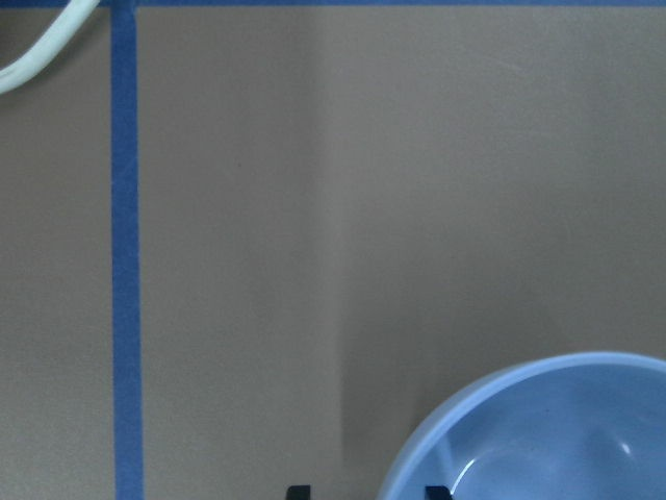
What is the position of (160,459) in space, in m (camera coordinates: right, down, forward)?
(-0.064, 0.077, 0.179)

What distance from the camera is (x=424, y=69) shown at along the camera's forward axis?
0.651 ft

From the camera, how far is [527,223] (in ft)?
0.643

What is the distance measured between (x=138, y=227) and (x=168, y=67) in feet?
0.212

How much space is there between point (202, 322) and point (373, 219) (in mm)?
77

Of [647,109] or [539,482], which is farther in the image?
[647,109]

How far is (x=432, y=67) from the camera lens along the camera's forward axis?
19.9 cm

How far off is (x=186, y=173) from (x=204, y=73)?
1.61 inches

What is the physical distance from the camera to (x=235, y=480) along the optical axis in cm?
18.0

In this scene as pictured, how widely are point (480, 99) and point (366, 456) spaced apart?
0.490ft

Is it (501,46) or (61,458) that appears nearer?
(61,458)

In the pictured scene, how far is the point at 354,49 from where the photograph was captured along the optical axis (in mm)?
197

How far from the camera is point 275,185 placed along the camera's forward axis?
190mm

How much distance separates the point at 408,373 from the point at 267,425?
57 millimetres

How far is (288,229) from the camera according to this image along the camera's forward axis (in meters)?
0.189

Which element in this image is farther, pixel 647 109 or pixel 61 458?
pixel 647 109

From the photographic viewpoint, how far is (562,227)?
19.7cm

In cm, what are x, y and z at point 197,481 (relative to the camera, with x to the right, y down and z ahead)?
(-5.0, 8.5, 17.9)

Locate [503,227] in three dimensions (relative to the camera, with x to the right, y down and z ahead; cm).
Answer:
(6.9, -1.0, 19.5)

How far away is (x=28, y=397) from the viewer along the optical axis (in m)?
0.177

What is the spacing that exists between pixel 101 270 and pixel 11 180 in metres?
0.048
